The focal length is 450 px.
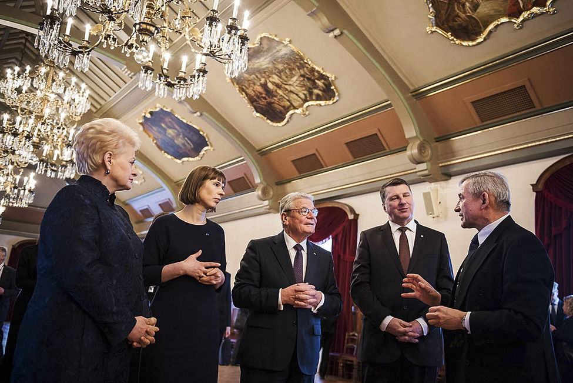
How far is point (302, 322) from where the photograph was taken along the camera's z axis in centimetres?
269

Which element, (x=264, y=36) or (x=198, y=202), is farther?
(x=264, y=36)

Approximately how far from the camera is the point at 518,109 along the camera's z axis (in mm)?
6223

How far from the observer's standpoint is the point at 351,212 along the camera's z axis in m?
8.79

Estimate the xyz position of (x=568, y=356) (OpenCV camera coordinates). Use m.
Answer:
(3.12, 1.82, 4.93)

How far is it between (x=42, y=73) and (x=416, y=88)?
648 cm

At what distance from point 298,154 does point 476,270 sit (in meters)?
7.65

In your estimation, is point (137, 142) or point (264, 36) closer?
point (137, 142)

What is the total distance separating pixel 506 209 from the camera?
7.63ft

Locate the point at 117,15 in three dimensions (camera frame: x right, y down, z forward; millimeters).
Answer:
(-1683, -1753, 4441)

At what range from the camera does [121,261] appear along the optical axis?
187 cm

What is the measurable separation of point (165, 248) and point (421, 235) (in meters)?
1.63

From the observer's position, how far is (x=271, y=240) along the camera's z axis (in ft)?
9.73

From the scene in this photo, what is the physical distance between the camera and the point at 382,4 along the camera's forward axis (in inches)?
241

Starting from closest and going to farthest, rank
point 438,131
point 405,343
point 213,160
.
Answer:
point 405,343 → point 438,131 → point 213,160

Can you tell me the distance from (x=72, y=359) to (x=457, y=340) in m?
1.74

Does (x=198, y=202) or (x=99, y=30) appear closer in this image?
(x=198, y=202)

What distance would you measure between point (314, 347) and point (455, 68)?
16.8 ft

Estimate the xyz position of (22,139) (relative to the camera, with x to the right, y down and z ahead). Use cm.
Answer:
(-479, -94, 812)

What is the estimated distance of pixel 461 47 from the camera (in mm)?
6109

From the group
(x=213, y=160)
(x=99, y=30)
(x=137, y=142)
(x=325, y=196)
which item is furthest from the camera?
(x=213, y=160)

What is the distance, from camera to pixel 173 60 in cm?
845

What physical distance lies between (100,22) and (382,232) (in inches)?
318
